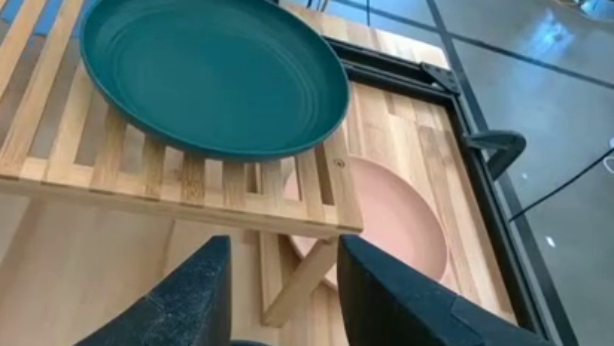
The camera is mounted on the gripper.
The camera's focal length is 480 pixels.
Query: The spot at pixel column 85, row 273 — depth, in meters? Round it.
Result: 0.40 meters
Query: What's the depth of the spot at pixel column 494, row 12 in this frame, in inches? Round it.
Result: 146 inches
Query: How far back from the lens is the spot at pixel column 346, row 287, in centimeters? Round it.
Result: 10 centimeters
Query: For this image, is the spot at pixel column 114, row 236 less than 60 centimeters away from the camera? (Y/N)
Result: Y
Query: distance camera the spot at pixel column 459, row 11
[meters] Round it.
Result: 3.53 meters
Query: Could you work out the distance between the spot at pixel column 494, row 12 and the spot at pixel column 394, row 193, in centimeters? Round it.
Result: 355 centimeters
